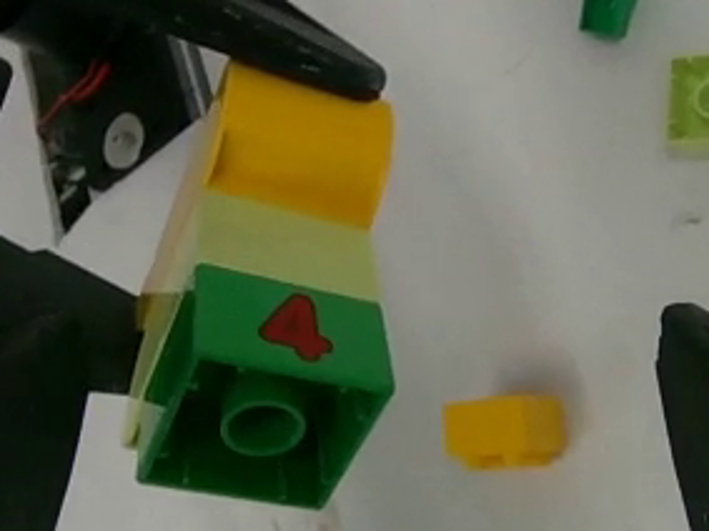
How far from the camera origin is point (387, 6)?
43.7cm

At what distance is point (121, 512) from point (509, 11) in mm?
294

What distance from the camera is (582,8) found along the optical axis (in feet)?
1.197

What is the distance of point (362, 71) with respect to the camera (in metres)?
0.180

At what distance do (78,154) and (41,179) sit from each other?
0.038 metres

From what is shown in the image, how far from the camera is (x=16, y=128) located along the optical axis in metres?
0.596

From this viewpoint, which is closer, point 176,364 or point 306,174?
point 176,364

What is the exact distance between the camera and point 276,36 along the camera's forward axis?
0.566ft

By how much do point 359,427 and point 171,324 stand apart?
0.034m

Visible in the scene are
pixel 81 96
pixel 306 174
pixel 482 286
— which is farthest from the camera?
pixel 81 96

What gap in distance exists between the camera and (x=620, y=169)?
359mm

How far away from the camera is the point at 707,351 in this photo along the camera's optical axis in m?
0.124

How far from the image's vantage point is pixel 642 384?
1.123 feet

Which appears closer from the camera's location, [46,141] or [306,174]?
[306,174]

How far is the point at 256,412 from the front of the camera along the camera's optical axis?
0.161 m

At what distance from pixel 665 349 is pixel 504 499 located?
236 mm

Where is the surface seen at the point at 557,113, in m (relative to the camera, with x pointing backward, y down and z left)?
(-0.378, -0.059, -0.079)

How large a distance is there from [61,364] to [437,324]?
267 mm

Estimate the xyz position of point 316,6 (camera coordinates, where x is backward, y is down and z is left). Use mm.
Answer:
(-463, -123, 18)

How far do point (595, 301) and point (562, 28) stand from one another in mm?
109

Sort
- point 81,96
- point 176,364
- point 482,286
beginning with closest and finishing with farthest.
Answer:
point 176,364 < point 482,286 < point 81,96

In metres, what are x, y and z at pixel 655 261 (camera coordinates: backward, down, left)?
(-0.346, -0.001, -0.106)

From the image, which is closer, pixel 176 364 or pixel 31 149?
pixel 176 364
